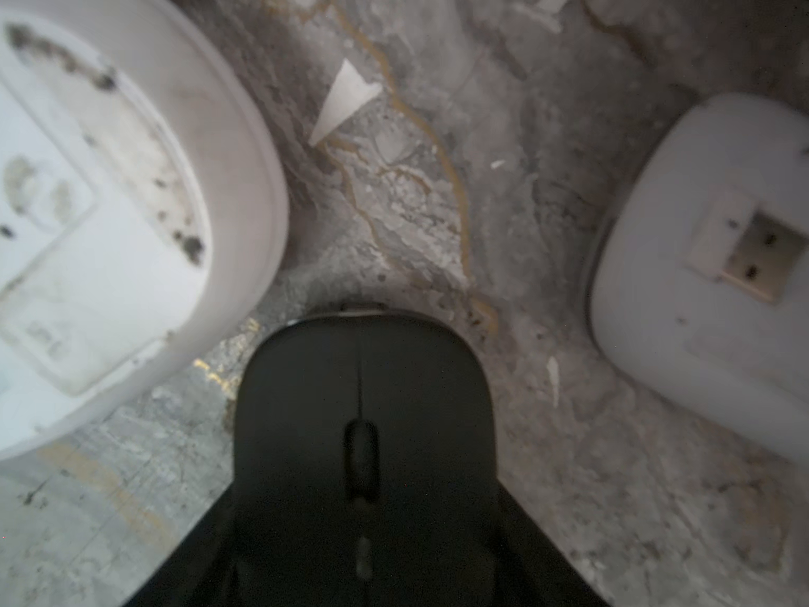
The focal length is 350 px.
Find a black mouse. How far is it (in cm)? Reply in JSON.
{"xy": [366, 484], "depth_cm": 7.0}
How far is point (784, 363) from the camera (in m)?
0.067
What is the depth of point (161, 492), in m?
0.100
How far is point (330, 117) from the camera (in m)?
0.081
